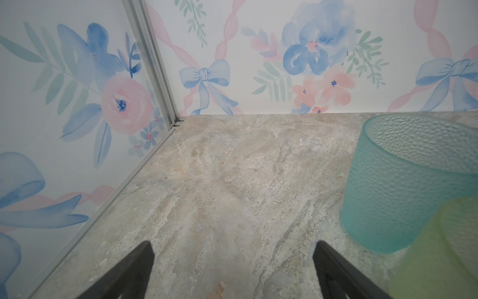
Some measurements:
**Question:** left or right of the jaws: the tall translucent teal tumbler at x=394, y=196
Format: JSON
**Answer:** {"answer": "right"}

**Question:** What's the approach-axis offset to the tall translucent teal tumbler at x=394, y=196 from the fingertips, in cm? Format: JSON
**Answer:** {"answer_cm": 3.6}

